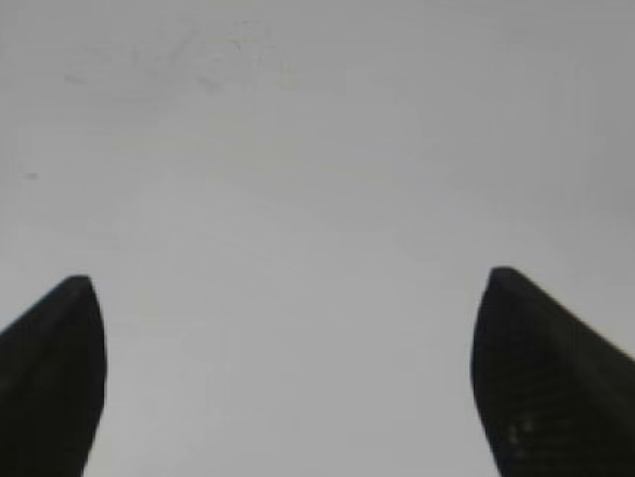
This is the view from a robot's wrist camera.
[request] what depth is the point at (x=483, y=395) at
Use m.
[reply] 0.121 metres
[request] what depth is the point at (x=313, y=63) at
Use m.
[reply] 0.457 metres
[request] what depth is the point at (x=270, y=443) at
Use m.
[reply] 0.327 metres
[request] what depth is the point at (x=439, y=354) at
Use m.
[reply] 0.356 metres
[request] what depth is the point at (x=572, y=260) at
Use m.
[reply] 0.392 metres
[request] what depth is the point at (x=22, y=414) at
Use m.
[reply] 0.086 metres
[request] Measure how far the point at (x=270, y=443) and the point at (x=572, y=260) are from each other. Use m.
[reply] 0.187 metres
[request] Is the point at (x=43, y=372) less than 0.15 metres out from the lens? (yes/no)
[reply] yes
